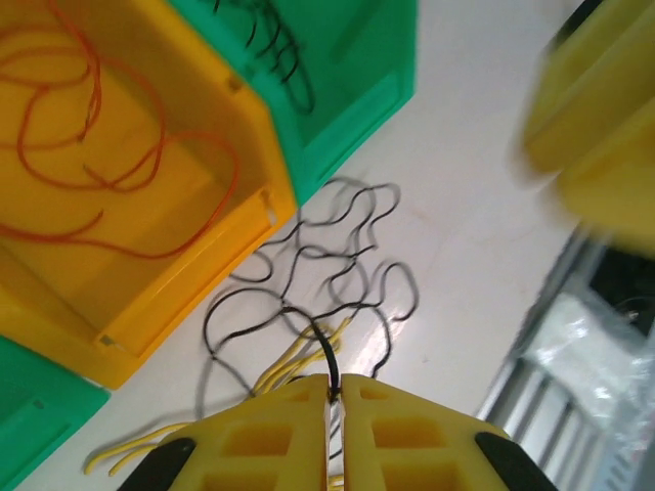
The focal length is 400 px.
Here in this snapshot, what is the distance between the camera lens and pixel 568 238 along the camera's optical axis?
34.2 cm

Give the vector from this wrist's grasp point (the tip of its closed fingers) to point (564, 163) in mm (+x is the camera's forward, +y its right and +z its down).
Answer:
(23, 68, -59)

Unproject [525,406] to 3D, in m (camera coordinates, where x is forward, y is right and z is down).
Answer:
(0.292, 0.145, 0.118)

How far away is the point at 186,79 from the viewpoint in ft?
0.57

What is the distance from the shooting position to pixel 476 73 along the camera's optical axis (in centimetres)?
33.9

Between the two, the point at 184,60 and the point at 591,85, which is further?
the point at 184,60

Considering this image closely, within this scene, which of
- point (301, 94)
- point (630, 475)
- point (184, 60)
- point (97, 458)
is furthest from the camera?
point (630, 475)

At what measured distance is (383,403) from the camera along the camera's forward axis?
0.07m

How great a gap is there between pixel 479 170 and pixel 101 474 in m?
0.31

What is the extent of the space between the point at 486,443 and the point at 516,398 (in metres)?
0.27

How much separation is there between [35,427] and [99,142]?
0.449 feet

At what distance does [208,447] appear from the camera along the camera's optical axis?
6.1 cm

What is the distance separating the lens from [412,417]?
70mm

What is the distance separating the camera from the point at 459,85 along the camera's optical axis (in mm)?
327

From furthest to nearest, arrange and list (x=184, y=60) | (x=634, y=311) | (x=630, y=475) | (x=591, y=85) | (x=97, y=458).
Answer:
(x=634, y=311), (x=630, y=475), (x=97, y=458), (x=184, y=60), (x=591, y=85)

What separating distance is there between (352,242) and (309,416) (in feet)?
0.64

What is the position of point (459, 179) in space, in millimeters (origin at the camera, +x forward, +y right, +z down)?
(307, 100, -50)

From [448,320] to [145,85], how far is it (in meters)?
0.23

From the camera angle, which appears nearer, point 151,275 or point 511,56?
point 151,275

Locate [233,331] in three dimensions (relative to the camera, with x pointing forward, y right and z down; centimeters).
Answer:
(22.2, -5.2, 4.8)

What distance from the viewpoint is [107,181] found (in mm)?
206

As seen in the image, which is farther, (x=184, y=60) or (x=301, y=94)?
(x=301, y=94)

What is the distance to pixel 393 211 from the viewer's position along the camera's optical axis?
0.28 meters

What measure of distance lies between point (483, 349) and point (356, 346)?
101mm

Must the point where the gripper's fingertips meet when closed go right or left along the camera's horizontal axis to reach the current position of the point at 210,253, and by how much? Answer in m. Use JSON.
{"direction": "left", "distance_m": 0.055}

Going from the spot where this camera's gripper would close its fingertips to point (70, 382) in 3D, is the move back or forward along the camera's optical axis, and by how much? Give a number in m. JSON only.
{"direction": "forward", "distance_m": 0.054}

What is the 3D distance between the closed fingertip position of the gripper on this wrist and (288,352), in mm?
141
